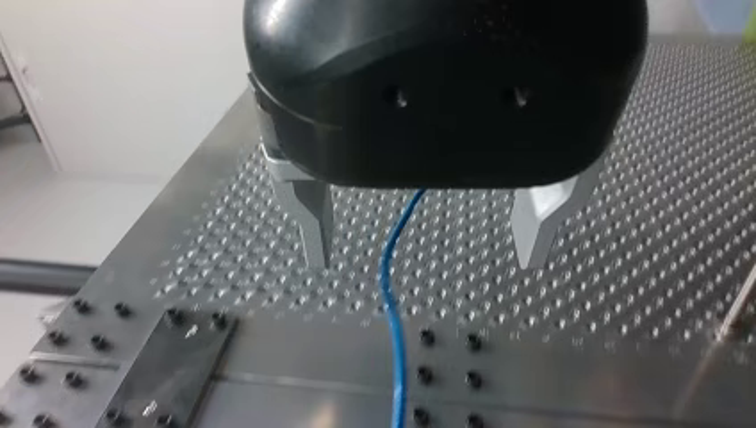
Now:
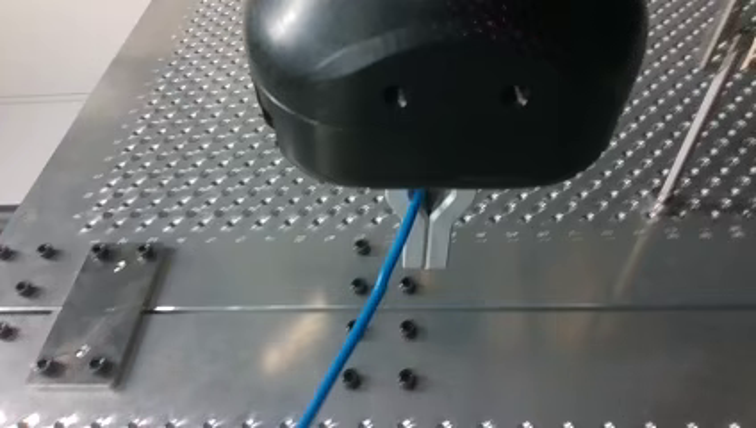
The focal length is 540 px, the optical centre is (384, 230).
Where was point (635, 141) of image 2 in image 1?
[696, 266]
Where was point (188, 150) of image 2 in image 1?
[262, 232]
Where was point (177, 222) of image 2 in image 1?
[248, 295]
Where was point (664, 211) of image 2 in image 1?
[730, 335]
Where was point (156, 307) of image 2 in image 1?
[223, 374]
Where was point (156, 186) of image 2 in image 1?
[230, 261]
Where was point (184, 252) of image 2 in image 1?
[253, 324]
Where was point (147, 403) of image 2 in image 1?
out of view
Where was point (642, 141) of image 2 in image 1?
[703, 267]
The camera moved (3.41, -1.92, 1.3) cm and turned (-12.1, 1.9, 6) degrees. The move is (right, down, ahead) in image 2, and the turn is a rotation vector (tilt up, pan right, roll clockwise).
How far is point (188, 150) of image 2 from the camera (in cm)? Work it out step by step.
Same point in image 1: (262, 232)
Lens distortion: small
With the camera's turn undone = (262, 232) rotated by (12.1, -1.9, -6) degrees = (235, 130)
Disparity in x = 235 - 188 = 47 px
Pixels from centre = 235 - 384 = -149 px
Depth = (focal length * move right - pixels from centre * move ahead) / disparity = (540 * 3.41 - (-149) * 1.3) / 47 = (1841.4 - (-193.7)) / 47 = 2035.1 / 47 = 43.3 cm
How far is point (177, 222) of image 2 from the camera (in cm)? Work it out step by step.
Same point in image 1: (248, 295)
Lens distortion: small
With the camera's turn undone = (248, 295) rotated by (12.1, -1.9, -6) degrees = (231, 196)
Disparity in x = 231 - 177 = 54 px
Pixels from centre = 231 - 384 = -153 px
Depth = (focal length * move right - pixels from centre * move ahead) / disparity = (540 * 3.41 - (-153) * 1.3) / 54 = (1841.4 - (-198.9)) / 54 = 2040.3 / 54 = 37.8 cm
